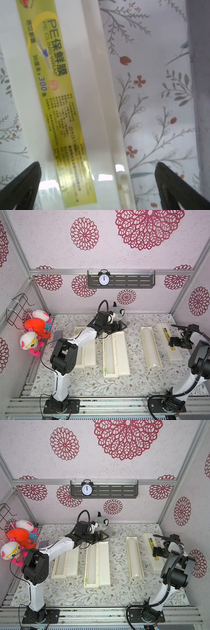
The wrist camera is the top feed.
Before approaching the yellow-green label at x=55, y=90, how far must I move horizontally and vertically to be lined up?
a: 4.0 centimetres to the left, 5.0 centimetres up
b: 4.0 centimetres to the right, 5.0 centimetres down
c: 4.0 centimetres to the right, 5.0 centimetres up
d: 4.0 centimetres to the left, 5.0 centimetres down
a
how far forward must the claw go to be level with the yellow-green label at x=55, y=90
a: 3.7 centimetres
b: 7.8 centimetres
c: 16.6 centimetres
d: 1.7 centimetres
a
